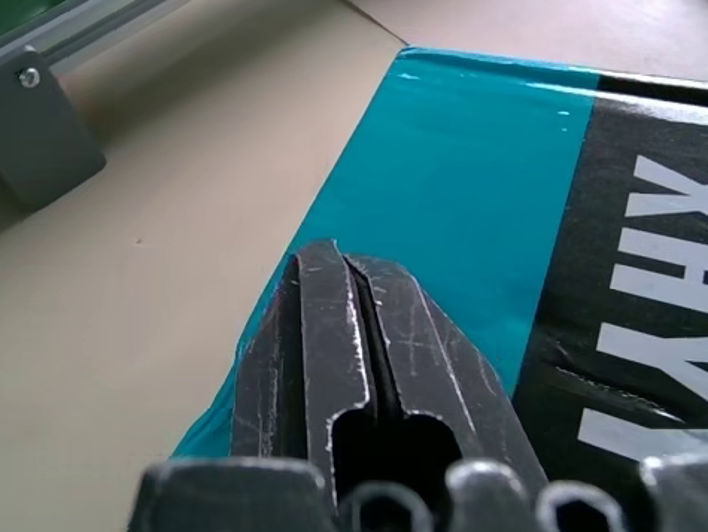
How far is the surface at <170, 6> from me, looking through this camera?
Answer: The photo places the surface at <170, 6> at a depth of 9.2 in.
What is the true 3D distance from the surface at <558, 206> to the surface at <170, 6>?
Answer: distance from the surface at <558, 206> to the surface at <170, 6> is roughly 7.3 in
The surface at <64, 179> — depth?
Answer: Judging by eye, the surface at <64, 179> is 9.3 in from the camera.
